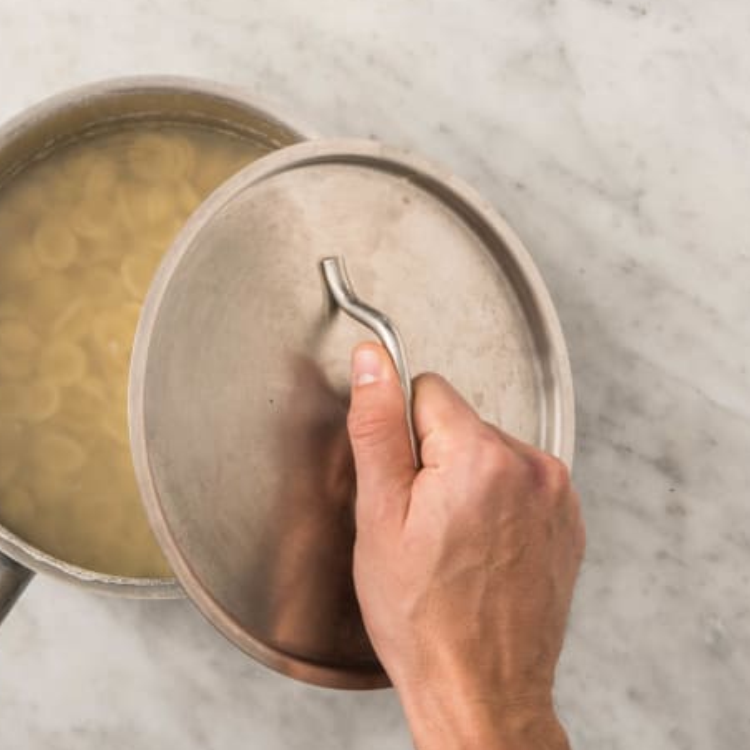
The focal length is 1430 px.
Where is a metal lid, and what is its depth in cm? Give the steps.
Pixel: (294, 385)
Opposite edges: (209, 619), (418, 161)
Size in pixels = √((418 − 209)² + (619 − 161)²) = 503 px
Real size ≈ 17.7 cm
Depth = focal length × real size / size in pixels = 1430 × 17.7 / 503 = 50.3 cm
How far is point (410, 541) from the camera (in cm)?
48.3
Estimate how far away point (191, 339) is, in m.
0.491
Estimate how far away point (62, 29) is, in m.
0.650
